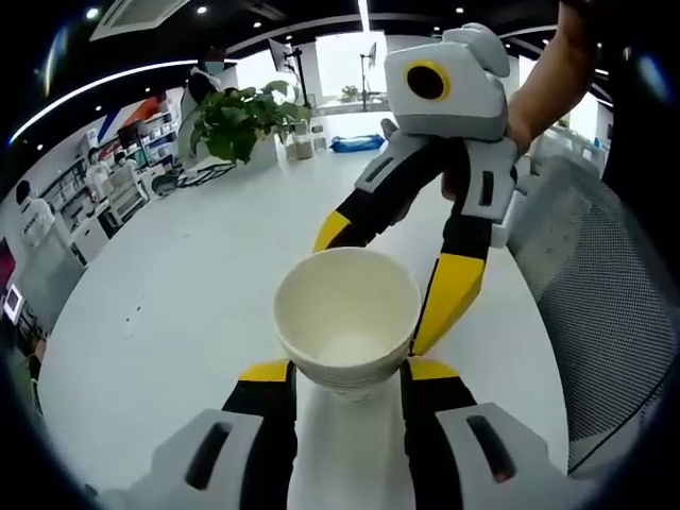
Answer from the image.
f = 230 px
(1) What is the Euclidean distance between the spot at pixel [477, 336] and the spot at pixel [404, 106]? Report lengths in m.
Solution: About 0.222 m.
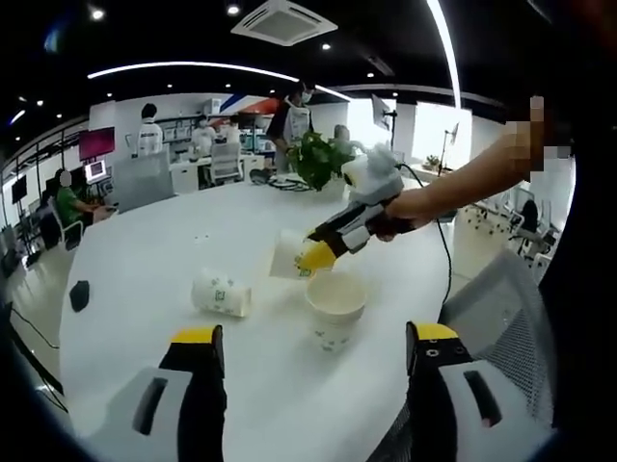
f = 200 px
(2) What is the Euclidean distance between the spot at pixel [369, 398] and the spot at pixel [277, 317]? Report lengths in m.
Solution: About 0.198 m.
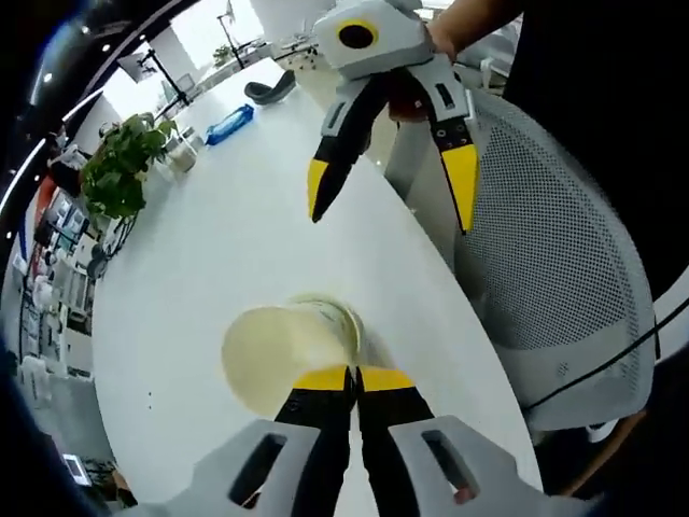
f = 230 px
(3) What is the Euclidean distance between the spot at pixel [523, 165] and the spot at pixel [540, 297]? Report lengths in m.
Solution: About 0.160 m.
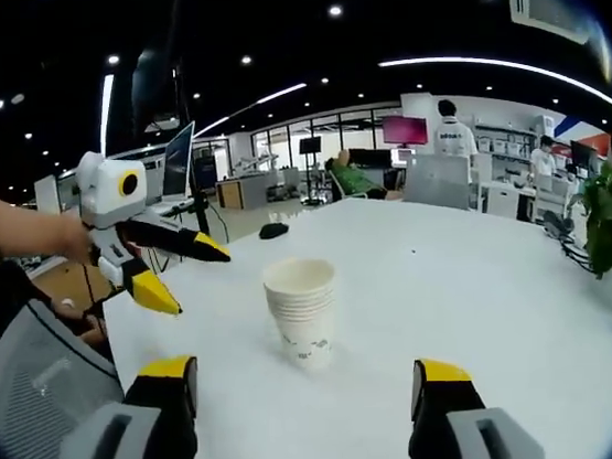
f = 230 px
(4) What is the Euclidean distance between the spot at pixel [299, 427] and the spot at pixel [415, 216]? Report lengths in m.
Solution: About 0.826 m.
